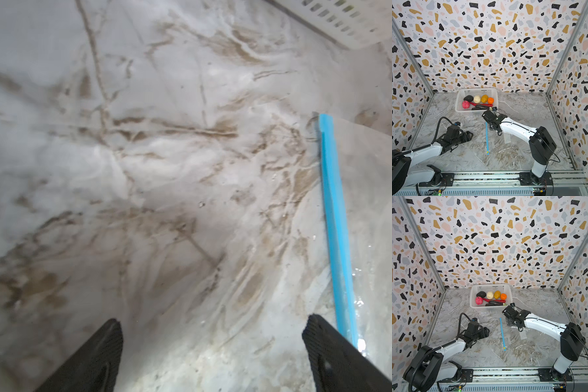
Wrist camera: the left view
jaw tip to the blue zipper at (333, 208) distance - 14 cm
